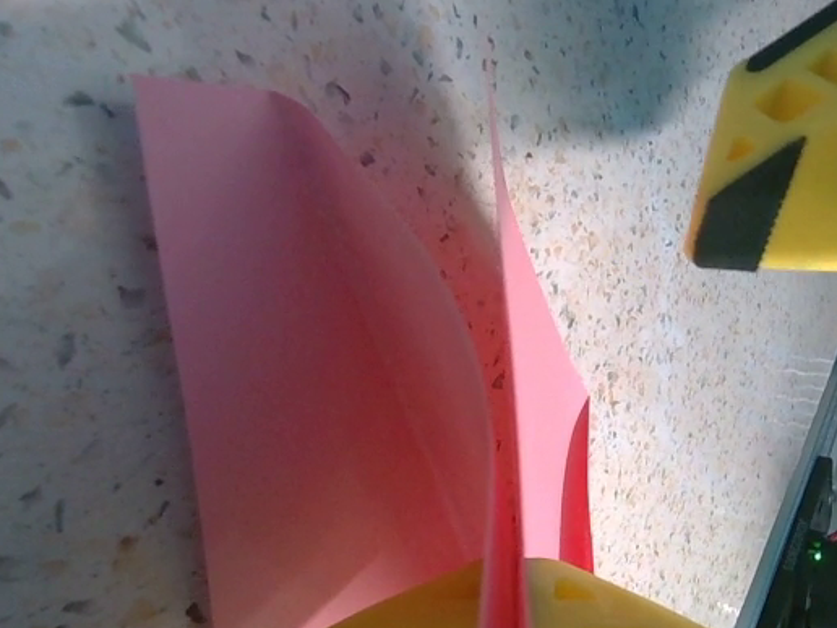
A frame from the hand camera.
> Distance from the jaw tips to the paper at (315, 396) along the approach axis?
Roughly 1.5 cm ahead of the tips.
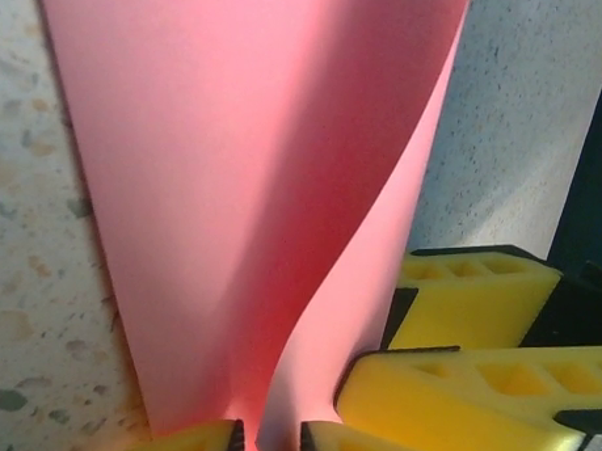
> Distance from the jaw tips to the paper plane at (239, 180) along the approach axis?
Roughly 1.0 cm ahead of the tips.
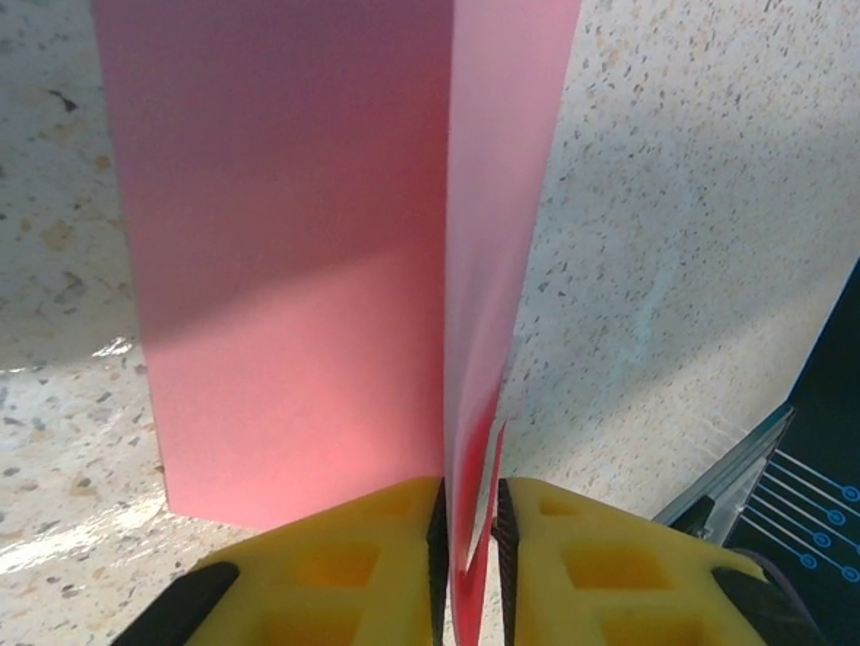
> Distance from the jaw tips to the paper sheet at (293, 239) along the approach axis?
Roughly 3.1 cm ahead of the tips.
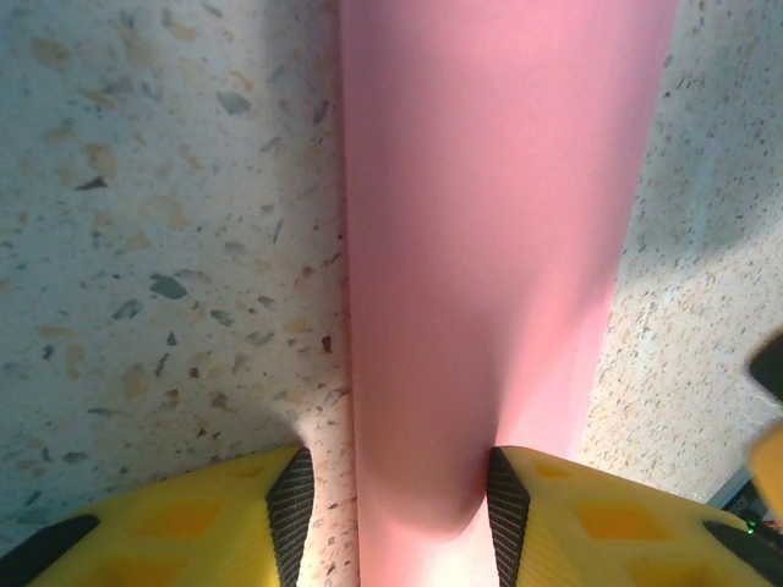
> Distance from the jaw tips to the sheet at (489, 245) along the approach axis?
Roughly 2.3 cm ahead of the tips.
